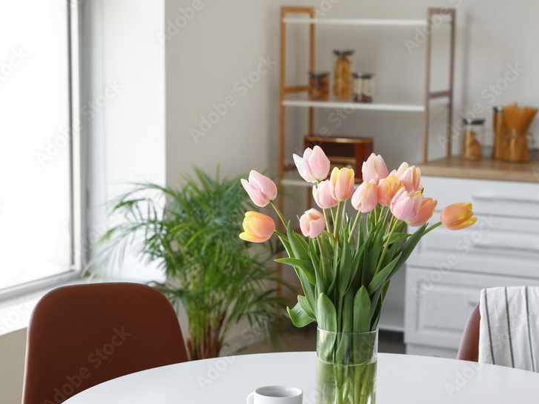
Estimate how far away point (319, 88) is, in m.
3.812
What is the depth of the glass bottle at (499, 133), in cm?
367.2
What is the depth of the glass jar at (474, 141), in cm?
371.3
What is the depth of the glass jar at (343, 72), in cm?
378.5
